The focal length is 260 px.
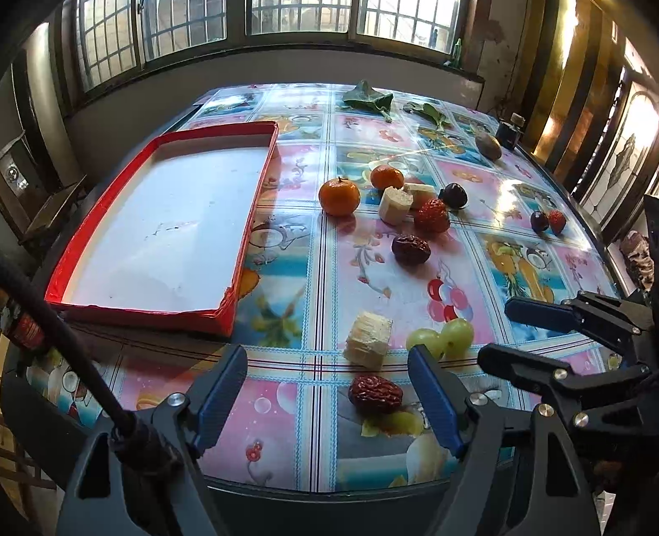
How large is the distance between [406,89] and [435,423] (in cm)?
147.8

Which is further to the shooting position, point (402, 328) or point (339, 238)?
point (339, 238)

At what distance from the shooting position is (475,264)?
206 mm

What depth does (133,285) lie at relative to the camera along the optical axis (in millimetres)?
164

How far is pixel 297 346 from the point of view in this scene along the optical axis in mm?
151

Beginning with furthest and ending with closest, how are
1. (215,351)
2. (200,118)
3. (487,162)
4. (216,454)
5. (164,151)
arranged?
(200,118)
(487,162)
(164,151)
(215,351)
(216,454)

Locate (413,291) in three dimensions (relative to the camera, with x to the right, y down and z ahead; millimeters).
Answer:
(63, 17, 183)

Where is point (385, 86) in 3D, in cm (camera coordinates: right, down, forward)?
(29.4, -95.7, 108.0)

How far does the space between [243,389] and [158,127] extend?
0.560m

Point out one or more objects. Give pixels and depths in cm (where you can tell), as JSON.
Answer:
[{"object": "red tray", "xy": [243, 230]}, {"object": "fruit-print table", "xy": [289, 414], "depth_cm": 12.3}, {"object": "strawberry", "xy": [431, 215], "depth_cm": 20.9}, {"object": "red date", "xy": [375, 394], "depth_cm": 11.6}]

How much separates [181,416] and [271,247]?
6.03 inches

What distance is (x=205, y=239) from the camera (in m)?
0.198

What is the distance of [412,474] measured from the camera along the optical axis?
0.102 metres

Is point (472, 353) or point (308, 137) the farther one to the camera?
point (308, 137)

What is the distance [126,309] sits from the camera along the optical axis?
0.121 m

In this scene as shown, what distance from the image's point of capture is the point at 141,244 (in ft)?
0.624

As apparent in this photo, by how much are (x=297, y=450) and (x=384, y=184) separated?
23.2 centimetres

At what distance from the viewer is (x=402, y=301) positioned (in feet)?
0.581
